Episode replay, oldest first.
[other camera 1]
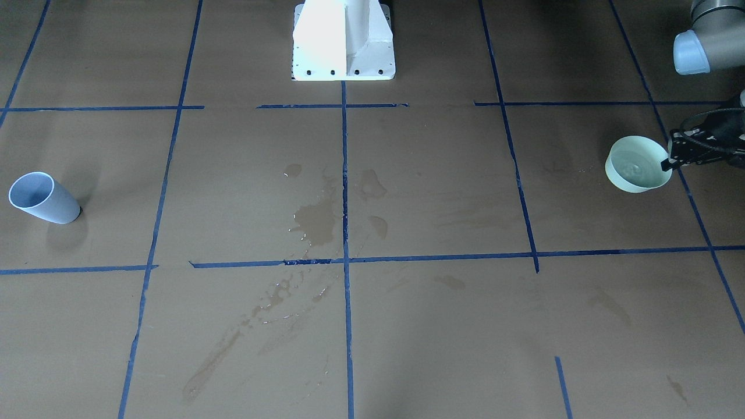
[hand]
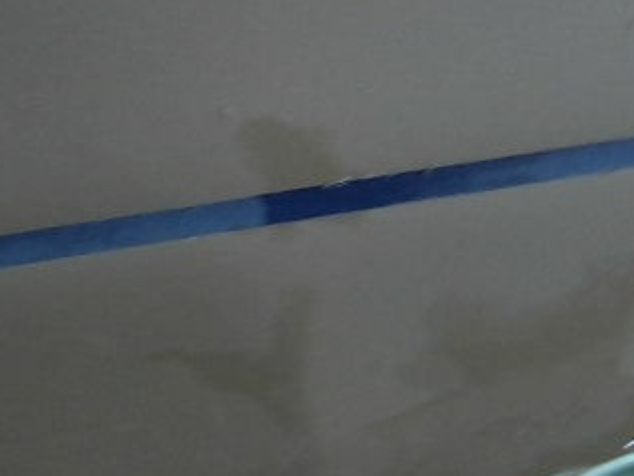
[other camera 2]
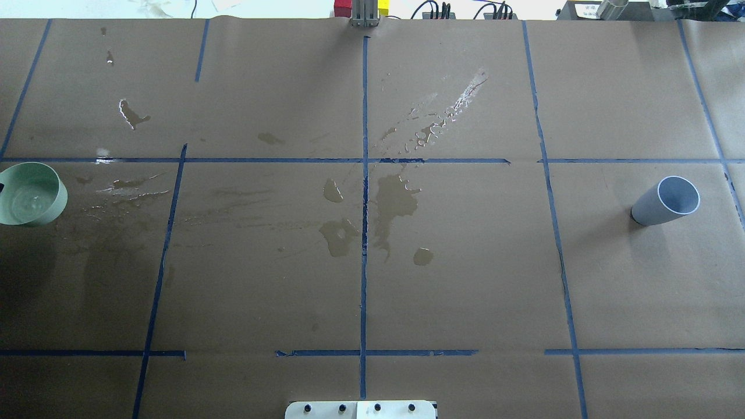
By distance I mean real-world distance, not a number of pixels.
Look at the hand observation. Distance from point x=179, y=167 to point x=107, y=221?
approx 2.8 cm

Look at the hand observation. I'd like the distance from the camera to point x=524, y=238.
Estimated at 30.4 cm.

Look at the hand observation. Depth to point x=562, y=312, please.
Somewhere near 30.4 cm.

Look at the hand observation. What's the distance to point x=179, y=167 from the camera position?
It's 29.1 cm away.

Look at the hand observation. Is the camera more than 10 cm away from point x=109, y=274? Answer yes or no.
Yes.

